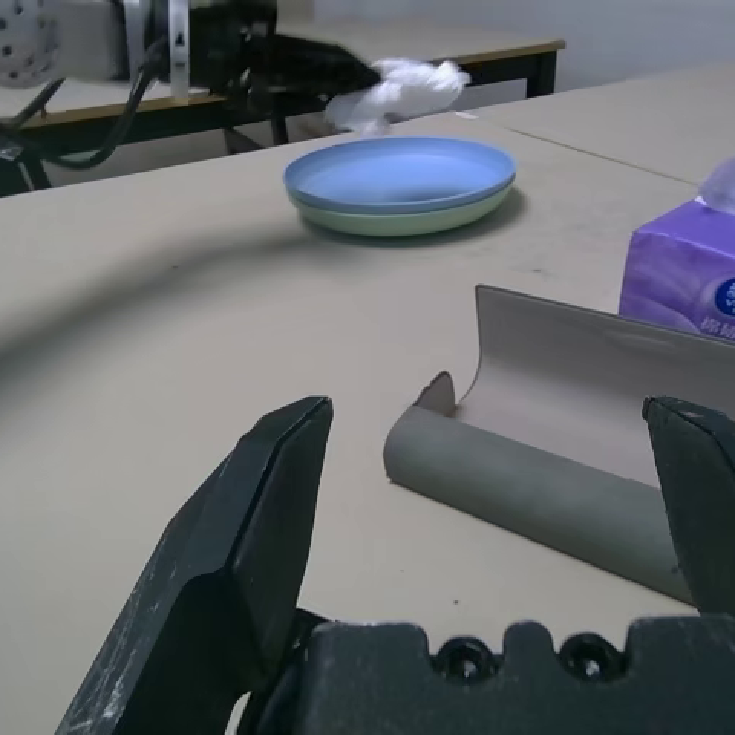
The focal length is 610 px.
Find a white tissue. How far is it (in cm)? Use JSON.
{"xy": [414, 88], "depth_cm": 39.9}
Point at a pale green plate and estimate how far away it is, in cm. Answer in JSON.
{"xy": [374, 225], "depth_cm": 43.3}
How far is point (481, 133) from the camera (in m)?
0.71
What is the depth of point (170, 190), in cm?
57.0
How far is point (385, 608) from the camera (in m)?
0.20
